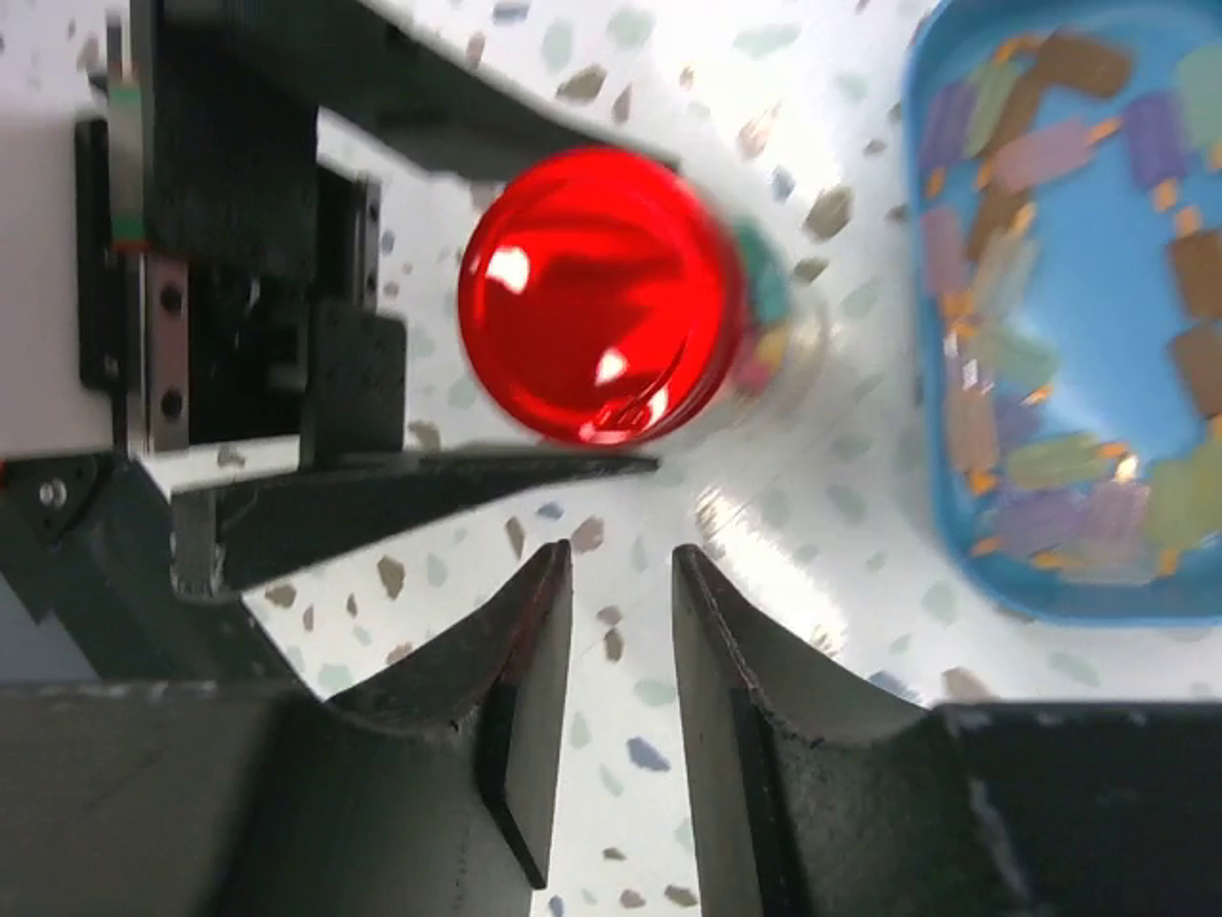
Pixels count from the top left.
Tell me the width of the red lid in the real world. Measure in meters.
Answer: 0.06
